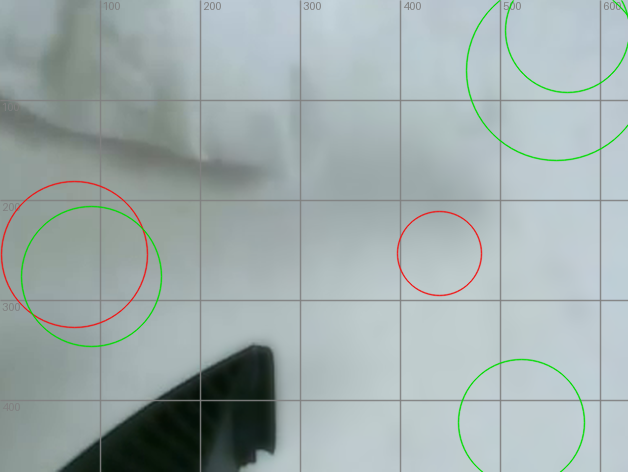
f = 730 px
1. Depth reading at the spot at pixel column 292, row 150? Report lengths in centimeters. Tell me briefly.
The spot at pixel column 292, row 150 sits about 16 cm away.
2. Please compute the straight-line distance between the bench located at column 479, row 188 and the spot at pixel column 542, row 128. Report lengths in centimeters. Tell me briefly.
Looks like 2 cm.
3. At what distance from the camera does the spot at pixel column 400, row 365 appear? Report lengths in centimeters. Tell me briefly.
Approximately 16 cm.
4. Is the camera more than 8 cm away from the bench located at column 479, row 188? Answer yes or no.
yes
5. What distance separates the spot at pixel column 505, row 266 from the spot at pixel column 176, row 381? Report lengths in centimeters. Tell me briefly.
8 cm or so.
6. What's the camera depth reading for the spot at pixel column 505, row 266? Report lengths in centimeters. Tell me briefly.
17 cm, roughly.
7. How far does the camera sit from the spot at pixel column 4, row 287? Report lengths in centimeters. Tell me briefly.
15 cm.
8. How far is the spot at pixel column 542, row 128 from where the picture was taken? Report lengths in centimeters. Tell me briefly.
About 17 cm from the camera.
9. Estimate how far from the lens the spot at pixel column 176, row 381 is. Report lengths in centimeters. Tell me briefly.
Depth: 16 cm.
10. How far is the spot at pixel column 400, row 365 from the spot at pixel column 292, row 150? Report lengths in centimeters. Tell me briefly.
About 5 cm, straight-line.
